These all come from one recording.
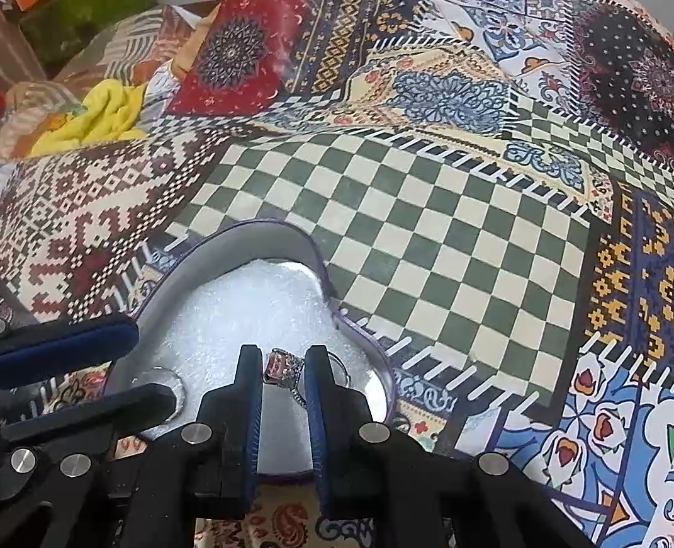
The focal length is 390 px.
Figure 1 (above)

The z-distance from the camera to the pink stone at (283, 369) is 130 millimeters.
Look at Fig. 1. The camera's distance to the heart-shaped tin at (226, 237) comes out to 154 millimeters.
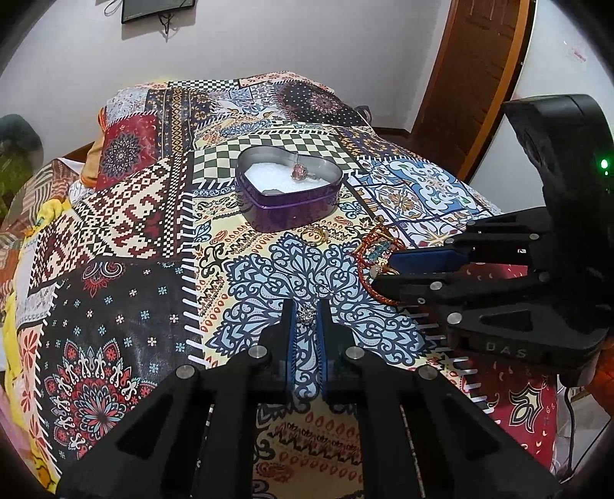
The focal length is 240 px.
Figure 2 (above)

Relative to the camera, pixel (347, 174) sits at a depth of 278 millimeters.
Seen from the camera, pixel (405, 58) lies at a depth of 1343 millimeters.
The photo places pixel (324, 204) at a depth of 202 millimeters.
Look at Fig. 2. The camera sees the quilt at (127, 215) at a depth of 184 millimeters.
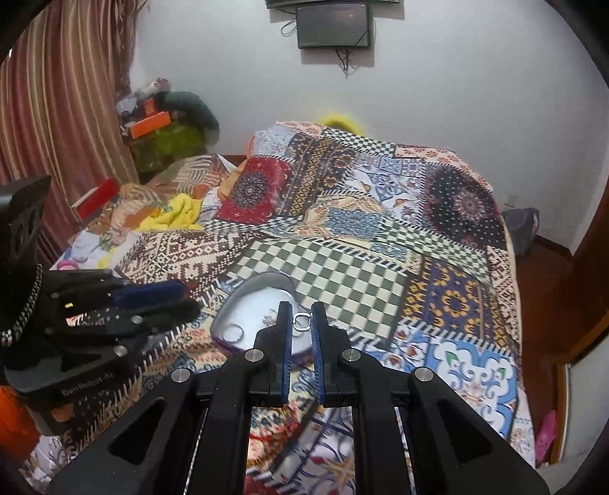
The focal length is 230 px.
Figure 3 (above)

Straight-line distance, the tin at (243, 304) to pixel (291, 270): 80 millimeters.
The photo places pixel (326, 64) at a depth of 1009 millimeters.
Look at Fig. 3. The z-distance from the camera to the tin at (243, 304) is 237 millimeters.
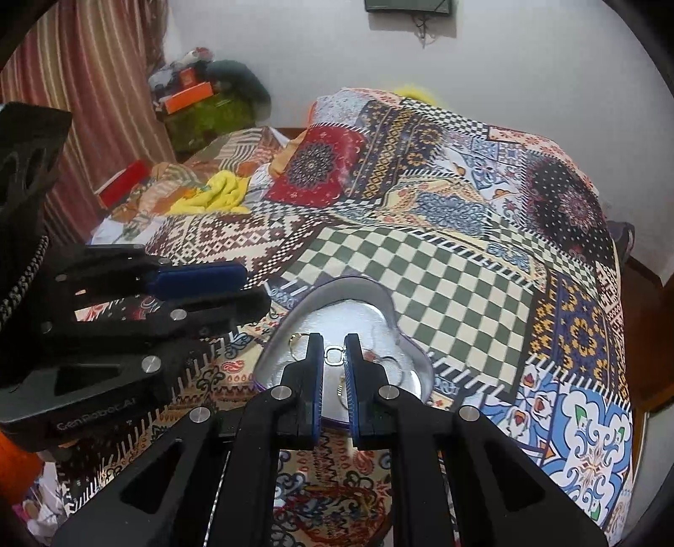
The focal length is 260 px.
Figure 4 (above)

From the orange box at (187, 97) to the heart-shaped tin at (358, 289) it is 1537 millimeters.
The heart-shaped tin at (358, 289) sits 177 millimeters from the camera.
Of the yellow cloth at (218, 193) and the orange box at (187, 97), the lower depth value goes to the yellow cloth.
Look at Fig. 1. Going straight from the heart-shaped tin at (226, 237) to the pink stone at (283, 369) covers 60 millimeters.
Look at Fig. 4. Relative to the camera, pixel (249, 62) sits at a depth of 1160 millimeters.
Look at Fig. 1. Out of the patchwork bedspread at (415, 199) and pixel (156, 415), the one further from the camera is the patchwork bedspread at (415, 199).
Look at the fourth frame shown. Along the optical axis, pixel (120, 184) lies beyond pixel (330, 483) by 704 millimeters.
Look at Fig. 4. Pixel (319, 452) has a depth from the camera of 128 millimeters.
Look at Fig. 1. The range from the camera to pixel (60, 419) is 78 millimeters.
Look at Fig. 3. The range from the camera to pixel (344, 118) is 1209 millimeters.
